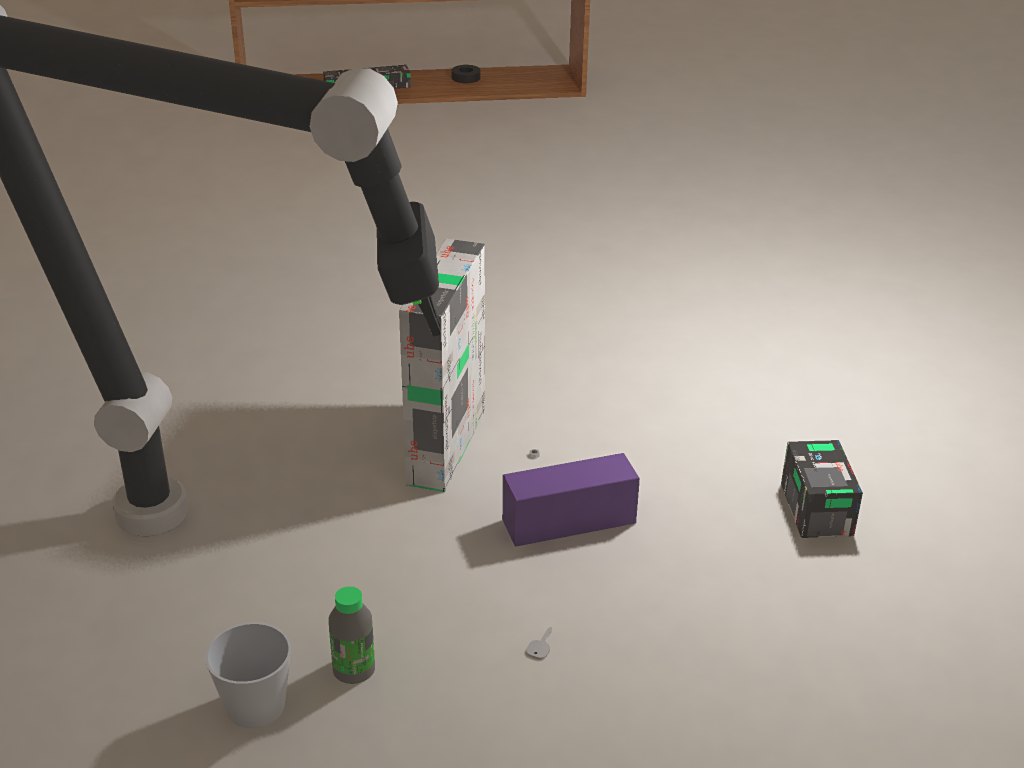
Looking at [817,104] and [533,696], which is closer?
[533,696]

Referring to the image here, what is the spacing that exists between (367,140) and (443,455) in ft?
1.84

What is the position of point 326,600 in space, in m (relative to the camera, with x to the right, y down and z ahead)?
(-0.225, 0.263, 1.638)

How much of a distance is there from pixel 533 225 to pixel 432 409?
31.63 inches

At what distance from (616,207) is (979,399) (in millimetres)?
802

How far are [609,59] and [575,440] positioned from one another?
1.52 metres

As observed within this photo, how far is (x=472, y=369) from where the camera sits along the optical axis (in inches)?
73.24

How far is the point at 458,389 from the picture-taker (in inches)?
70.89

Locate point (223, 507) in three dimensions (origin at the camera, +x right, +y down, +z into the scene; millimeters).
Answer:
(-382, 163, 1783)

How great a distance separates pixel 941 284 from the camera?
2.30 metres

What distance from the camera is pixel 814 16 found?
11.293 feet

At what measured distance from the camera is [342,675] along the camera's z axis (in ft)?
4.99

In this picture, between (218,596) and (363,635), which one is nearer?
(363,635)

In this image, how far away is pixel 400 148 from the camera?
274.0 centimetres

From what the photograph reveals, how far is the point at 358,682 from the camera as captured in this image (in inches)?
60.08

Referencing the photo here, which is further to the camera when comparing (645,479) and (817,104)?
(817,104)

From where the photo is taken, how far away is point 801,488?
173.5cm
